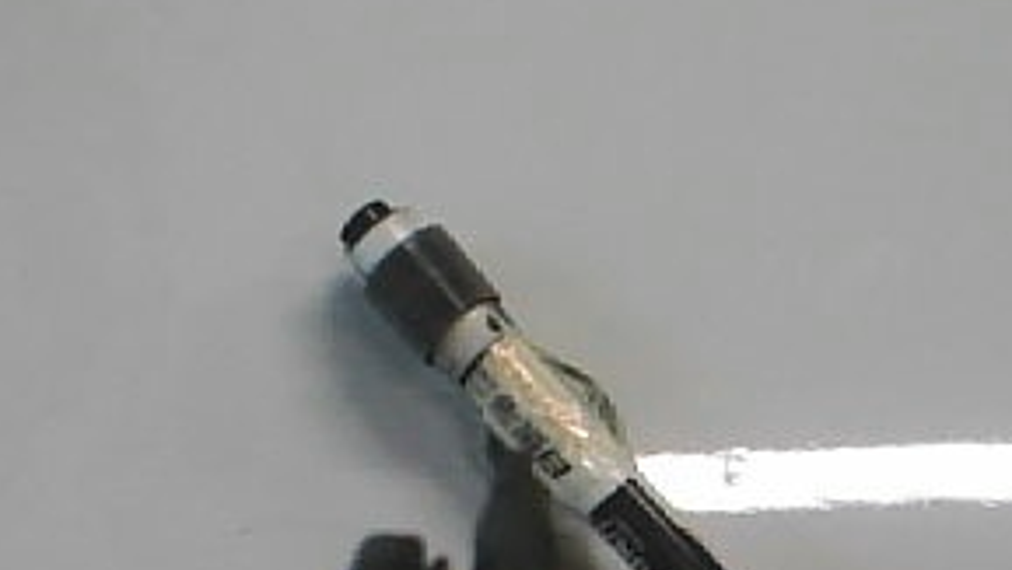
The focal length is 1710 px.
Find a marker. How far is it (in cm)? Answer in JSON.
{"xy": [541, 403], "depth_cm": 35.0}
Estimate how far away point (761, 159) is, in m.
0.385
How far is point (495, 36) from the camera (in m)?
0.391
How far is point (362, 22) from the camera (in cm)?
39.2
